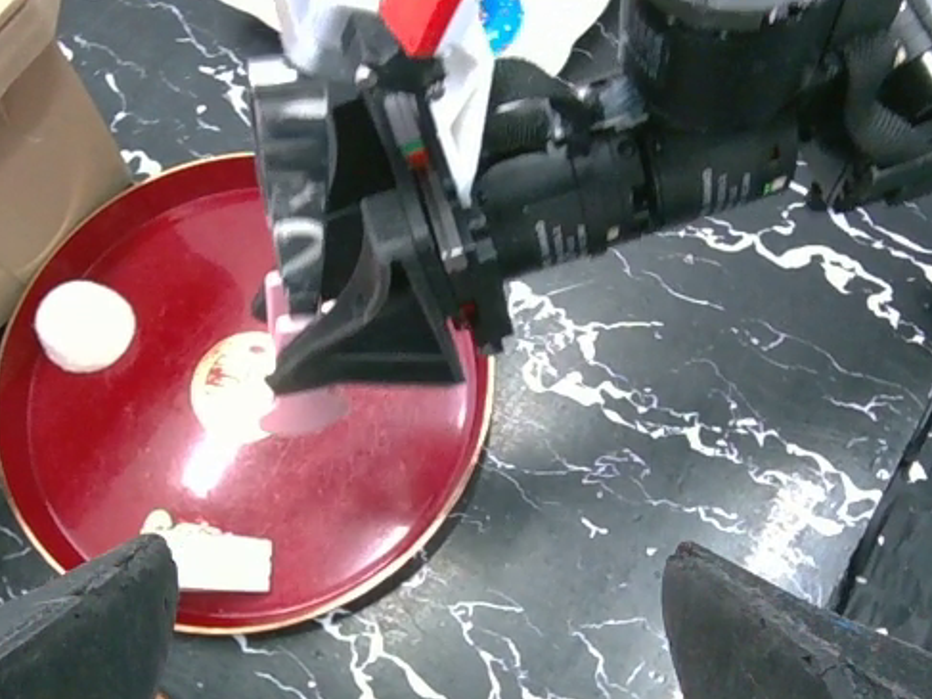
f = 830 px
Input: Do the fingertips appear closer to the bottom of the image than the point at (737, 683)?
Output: No.
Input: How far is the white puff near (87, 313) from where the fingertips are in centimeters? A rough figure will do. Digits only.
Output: 42
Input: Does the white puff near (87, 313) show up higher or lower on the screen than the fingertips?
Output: Higher.
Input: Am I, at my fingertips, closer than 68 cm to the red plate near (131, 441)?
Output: Yes.
